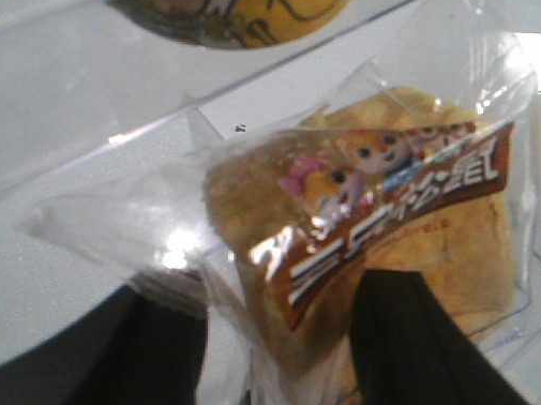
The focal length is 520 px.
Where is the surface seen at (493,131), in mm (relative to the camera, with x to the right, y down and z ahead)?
(50, -16, 118)

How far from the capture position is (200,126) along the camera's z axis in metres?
0.34

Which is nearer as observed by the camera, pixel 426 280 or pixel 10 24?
pixel 426 280

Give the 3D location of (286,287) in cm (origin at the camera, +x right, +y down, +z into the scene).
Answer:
(0.3, 1.6, 10.0)

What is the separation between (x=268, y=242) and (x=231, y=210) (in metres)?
0.01

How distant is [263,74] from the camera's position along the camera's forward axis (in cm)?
36.8

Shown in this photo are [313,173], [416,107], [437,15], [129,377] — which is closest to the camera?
[129,377]

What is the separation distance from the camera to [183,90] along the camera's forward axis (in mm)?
355

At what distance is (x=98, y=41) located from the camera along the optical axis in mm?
372

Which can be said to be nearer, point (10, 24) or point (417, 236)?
point (417, 236)

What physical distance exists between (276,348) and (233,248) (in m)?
0.02

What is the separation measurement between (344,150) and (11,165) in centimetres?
26.6

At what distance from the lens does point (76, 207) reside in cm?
29.3

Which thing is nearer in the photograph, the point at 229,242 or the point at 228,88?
the point at 229,242

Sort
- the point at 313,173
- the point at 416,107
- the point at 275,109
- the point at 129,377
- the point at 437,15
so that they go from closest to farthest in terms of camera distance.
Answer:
the point at 129,377 < the point at 313,173 < the point at 416,107 < the point at 275,109 < the point at 437,15

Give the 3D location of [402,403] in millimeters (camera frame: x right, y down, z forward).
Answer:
(19, 29, 77)

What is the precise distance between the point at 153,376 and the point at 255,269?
1.02 inches

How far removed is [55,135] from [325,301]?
272 mm

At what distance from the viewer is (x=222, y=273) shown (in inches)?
3.97

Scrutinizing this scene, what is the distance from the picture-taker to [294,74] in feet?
1.22

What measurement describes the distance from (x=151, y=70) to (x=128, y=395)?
12.32 inches

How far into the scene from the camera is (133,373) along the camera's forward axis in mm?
84

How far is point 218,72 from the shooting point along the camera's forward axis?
0.36 metres
